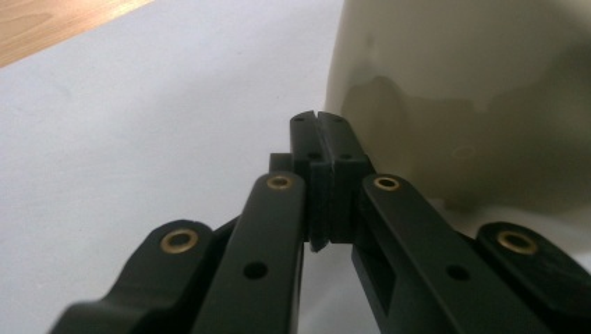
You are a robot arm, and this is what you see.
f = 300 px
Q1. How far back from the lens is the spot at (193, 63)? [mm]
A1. 165 millimetres

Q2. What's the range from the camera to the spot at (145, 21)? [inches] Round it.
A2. 7 inches

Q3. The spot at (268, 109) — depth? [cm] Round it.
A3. 15 centimetres

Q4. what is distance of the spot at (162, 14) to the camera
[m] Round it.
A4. 0.18 metres

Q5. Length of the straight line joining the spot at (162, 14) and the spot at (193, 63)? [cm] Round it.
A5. 4 centimetres

